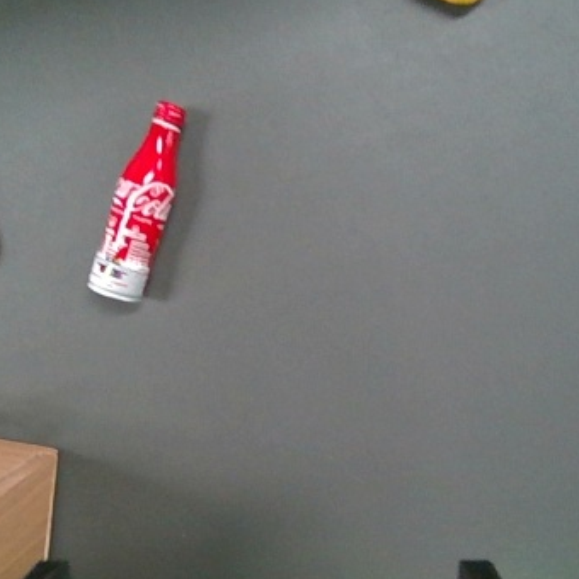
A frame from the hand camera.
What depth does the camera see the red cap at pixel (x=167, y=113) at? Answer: 0.608m
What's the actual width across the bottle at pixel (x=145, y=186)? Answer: 0.052m
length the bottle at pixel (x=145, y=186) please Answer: 0.190m
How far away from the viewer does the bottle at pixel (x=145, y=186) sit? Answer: 0.605m
